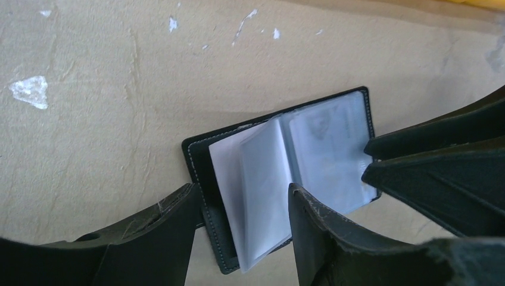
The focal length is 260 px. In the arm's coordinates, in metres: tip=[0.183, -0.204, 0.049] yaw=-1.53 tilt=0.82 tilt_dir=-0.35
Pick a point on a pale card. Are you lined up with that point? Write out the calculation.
Pale card: pixel (324, 140)
Going straight down, the gripper lands at: (237, 184)
Error right in the picture ≈ 0.075 m
Error up in the picture ≈ 0.025 m
Picture right, in the arm's axes = (cos(yaw), sin(yaw)) = (cos(-1.53), sin(-1.53)) = (0.041, -0.999)
Picture up, in the arm's axes = (-sin(yaw), cos(yaw)) = (0.999, 0.041)
Move = error right × picture right + error up × picture up = 0.075 × (0.041, -0.999) + 0.025 × (0.999, 0.041) = (0.028, -0.074) m
New position = tip + move = (0.183, -0.204) + (0.028, -0.074) = (0.211, -0.278) m
Distance to move = √(0.028² + (-0.074)²) = 0.079 m
Lined up (within 0.02 m)? 0.079 ≥ 0.02, so no
